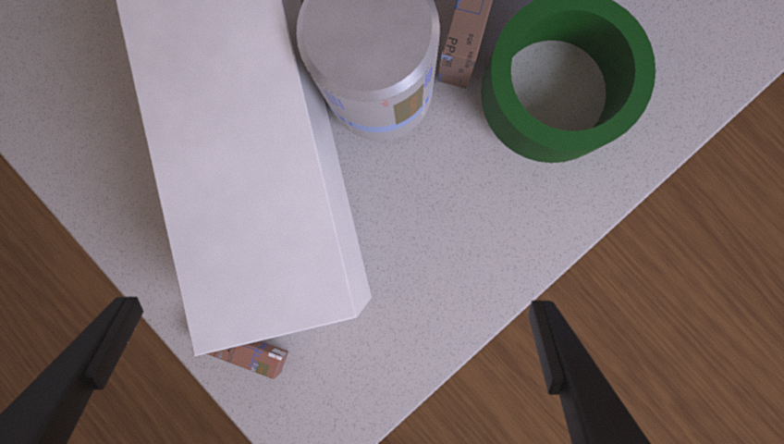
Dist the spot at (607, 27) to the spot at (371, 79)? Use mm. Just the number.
168

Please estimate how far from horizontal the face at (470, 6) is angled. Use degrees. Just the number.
0

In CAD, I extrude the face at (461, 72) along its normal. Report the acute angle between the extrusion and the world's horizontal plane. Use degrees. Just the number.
0

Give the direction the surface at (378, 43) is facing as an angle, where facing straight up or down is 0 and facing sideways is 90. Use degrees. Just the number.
0

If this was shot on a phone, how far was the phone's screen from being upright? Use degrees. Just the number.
87

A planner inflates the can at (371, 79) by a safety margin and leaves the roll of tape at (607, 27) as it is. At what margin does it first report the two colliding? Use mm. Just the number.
35

